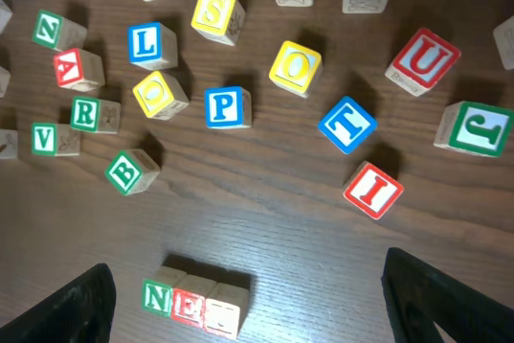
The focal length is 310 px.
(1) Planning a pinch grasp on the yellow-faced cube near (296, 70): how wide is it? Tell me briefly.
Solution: Probably around 1.3 inches.
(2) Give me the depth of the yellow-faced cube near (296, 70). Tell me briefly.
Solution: That's 8.8 inches.
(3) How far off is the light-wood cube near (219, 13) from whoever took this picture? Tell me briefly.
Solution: The camera is 9.3 inches from the light-wood cube near (219, 13).
